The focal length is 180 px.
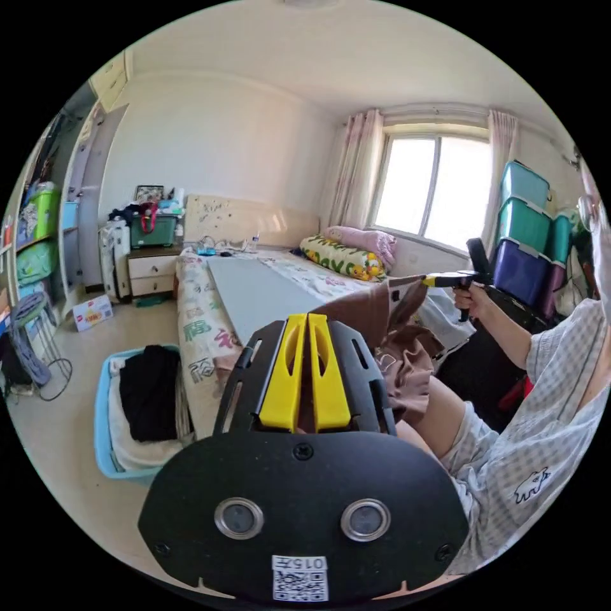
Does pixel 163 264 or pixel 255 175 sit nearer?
pixel 163 264

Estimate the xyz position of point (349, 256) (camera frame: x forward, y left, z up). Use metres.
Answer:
(1.479, -0.350, 0.476)

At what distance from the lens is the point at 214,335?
448mm

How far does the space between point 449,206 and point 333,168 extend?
61.59 inches

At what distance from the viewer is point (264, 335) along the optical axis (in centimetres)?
10.0

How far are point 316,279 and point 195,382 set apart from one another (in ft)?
3.180

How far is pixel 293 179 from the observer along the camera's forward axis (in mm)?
1919

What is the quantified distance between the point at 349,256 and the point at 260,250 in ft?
3.273

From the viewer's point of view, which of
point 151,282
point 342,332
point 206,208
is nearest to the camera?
point 342,332

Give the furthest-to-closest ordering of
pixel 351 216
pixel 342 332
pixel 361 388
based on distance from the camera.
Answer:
pixel 351 216, pixel 342 332, pixel 361 388

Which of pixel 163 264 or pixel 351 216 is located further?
pixel 351 216

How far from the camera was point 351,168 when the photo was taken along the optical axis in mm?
1746

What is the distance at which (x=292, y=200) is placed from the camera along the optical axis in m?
2.067

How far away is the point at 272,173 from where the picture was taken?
172.2 centimetres

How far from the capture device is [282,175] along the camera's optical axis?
5.932ft

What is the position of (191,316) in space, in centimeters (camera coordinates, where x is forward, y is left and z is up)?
(51.9, 38.8, -1.6)

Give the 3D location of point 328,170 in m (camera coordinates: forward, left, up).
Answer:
(2.067, -0.277, 2.004)

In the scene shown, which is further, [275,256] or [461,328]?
[275,256]

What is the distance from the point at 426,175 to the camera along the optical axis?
4.395ft

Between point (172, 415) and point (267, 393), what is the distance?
54.1 cm

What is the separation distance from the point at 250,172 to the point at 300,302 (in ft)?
6.020

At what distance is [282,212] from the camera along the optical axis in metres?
2.045

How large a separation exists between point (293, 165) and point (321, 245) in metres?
1.224
